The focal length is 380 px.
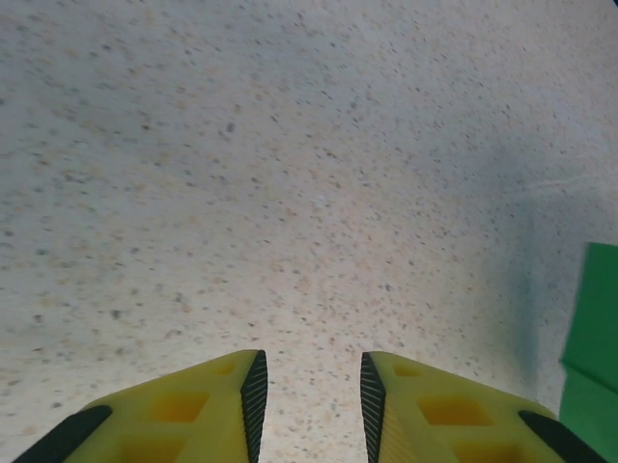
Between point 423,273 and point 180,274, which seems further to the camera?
point 423,273

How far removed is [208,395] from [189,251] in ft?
0.397

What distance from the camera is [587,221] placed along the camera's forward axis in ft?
1.260

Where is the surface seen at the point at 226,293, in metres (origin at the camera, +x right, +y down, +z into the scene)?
(-0.041, 0.031, 0.189)

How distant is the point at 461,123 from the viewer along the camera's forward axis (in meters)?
0.292

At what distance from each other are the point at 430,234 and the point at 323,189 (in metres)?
0.092

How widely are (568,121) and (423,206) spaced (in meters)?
0.237

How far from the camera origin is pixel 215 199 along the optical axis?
7.45 inches

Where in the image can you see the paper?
[591,338]

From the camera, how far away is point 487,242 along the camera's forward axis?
0.297 m

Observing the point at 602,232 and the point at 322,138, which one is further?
the point at 602,232

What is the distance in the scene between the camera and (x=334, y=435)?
0.214 meters

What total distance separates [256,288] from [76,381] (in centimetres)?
8.7

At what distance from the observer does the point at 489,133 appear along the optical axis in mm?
309

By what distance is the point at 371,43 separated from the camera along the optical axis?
0.251m

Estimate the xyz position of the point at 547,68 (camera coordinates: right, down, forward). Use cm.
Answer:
(23.5, -16.0, 36.5)

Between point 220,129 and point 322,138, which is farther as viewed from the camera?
point 322,138

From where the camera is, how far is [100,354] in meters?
0.159
